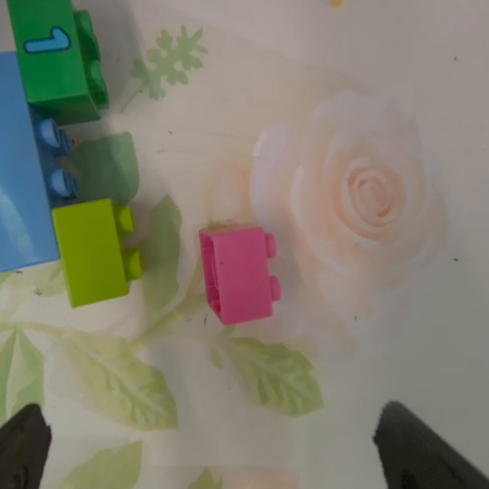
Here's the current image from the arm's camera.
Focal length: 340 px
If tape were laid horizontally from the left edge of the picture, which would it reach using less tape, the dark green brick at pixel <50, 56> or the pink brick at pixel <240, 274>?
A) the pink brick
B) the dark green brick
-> B
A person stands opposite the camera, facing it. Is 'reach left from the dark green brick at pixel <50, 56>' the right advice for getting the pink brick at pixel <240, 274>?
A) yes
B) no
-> A
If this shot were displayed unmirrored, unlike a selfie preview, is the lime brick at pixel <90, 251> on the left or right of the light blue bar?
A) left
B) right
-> B
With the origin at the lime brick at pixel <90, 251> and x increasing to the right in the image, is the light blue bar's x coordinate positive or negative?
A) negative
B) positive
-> A
